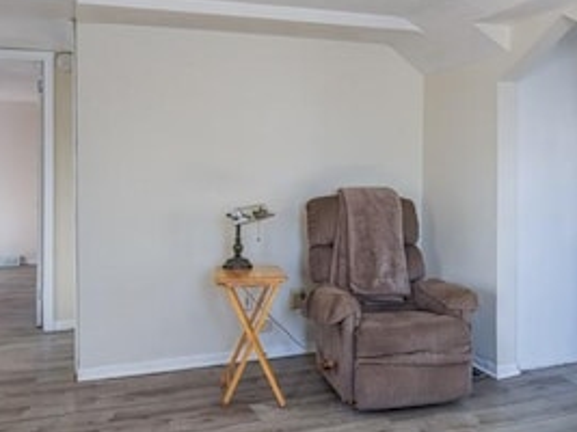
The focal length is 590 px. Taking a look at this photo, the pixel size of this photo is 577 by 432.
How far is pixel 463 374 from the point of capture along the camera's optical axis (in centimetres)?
335

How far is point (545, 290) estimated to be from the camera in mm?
4013

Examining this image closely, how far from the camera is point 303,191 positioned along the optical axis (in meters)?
4.32

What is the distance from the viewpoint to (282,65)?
13.8 feet

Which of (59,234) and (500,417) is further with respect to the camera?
(59,234)

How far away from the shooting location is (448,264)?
14.2ft

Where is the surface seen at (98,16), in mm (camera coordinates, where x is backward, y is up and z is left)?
(-3622, 1235, 1162)

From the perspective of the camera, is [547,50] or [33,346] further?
[33,346]

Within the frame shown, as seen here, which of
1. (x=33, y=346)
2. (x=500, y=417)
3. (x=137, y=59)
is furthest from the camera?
(x=33, y=346)

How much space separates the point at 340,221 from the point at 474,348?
1.35 meters

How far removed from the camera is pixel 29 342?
4.75 metres

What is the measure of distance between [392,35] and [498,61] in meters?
0.77

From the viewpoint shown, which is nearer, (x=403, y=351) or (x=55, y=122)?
(x=403, y=351)

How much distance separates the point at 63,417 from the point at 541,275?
10.2 ft

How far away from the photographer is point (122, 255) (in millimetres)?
3981

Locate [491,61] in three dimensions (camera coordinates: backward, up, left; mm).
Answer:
(-3763, 1010, -1327)

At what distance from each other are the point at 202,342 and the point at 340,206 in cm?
137

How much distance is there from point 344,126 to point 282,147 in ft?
1.68

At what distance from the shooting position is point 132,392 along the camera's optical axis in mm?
3697

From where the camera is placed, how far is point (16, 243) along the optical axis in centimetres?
843

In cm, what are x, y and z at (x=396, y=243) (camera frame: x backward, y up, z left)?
(-376, -17, -70)

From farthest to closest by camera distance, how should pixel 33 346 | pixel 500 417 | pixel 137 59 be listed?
pixel 33 346
pixel 137 59
pixel 500 417

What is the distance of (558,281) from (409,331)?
146 centimetres
